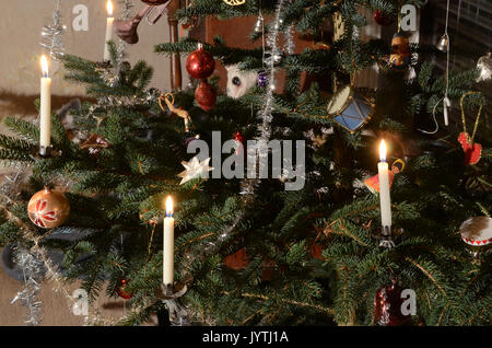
<question>From the camera's point of view, is the red bauble near column 389, row 305 or the silver tinsel garland near column 30, row 285 farther away?</question>
<answer>silver tinsel garland</answer>
<question>Along whichever side is longest, how long is the lit candle near column 45, row 108 in millimeters? A rough figure will do. Leave out the unit.</question>
<answer>115</answer>
<question>check: width of the silver tinsel garland near column 30, row 285 < 80 mm?</question>
<answer>yep</answer>
<question>The candle holder clip near column 174, row 302 width in millimeters? A rough figure will do. Leave out the unit.</question>
<answer>32</answer>
<question>Determine whether the orange ornament near column 48, row 209 is narrower than 100 mm.</question>
<answer>yep</answer>
<question>what is distance of the lit candle near column 45, row 108 to the camera
In millimeters, please. A rough figure will do. Leave out the unit.</question>
<answer>844</answer>
<question>How wide is the lit candle near column 45, row 108, so I know how far to open the claw in millimeters? A rough figure will do. Leave out the unit.</question>
<answer>13</answer>
